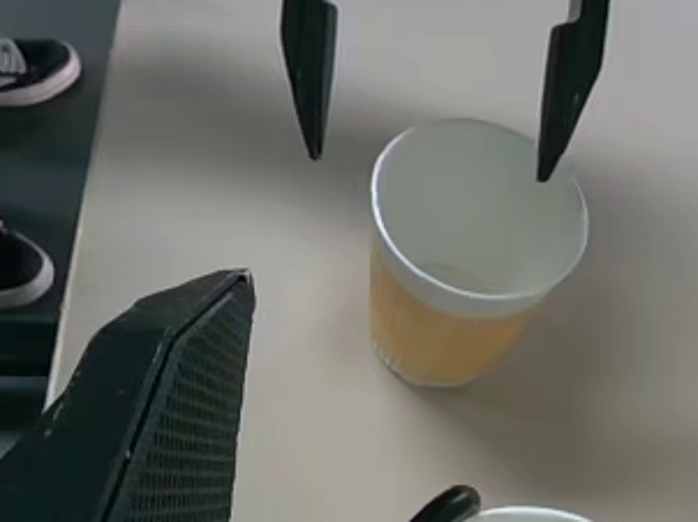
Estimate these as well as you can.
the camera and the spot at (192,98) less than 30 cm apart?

No.

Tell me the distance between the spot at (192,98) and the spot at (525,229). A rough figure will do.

About 18 cm.

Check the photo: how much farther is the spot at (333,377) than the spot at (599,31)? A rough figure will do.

About 8 cm.

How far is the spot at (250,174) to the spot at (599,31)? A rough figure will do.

About 17 cm.

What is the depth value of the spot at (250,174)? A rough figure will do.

About 39 cm.

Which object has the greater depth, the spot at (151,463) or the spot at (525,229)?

The spot at (525,229).

